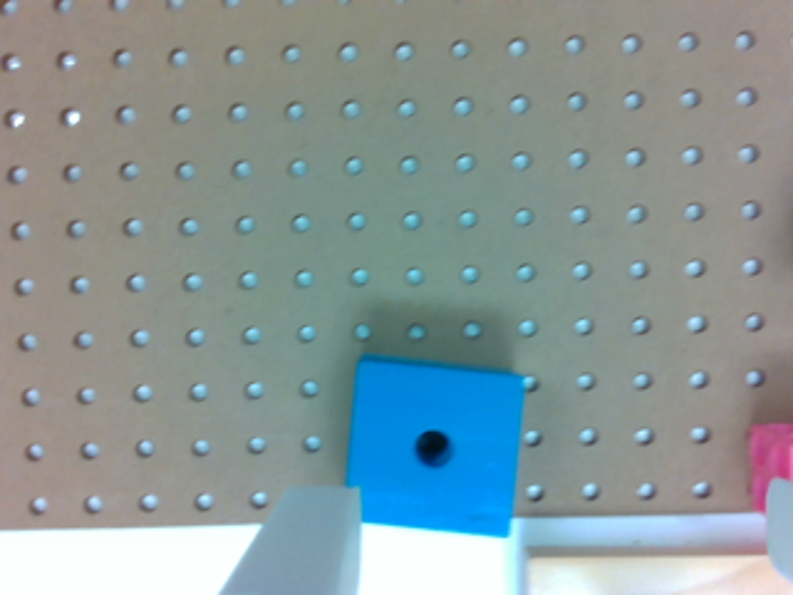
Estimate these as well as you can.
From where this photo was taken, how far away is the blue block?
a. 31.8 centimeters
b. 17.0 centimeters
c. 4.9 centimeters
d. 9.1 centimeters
a.
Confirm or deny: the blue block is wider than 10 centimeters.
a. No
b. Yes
a.
